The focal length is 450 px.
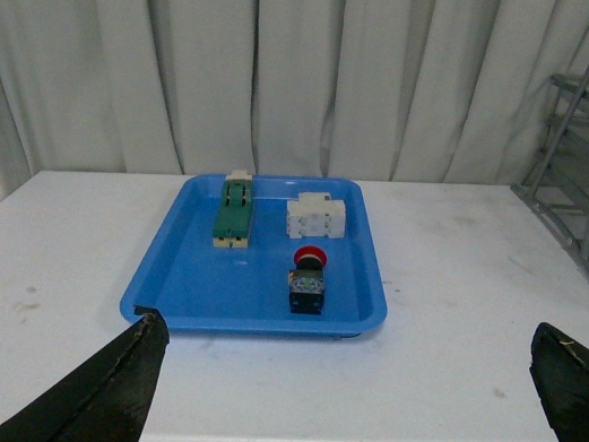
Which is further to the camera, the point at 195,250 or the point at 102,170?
the point at 102,170

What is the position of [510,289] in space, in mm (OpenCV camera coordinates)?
(253, 81, 522)

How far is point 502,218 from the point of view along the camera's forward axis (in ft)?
2.17

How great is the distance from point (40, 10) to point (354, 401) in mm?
641

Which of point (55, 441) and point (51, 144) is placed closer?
point (55, 441)

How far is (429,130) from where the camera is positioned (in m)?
0.69

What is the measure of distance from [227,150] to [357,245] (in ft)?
0.91

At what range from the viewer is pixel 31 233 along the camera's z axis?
607mm

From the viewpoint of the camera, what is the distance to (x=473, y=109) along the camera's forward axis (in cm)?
66.7

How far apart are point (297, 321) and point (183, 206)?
0.880ft

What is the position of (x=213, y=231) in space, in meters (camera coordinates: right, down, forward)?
(-0.101, 0.013, 0.566)

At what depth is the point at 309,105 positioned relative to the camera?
669 millimetres

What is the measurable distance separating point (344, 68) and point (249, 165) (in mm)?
212

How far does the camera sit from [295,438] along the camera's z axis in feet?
1.18

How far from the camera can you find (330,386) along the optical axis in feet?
1.32

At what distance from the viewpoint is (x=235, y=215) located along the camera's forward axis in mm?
590

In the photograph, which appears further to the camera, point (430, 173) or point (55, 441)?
point (430, 173)
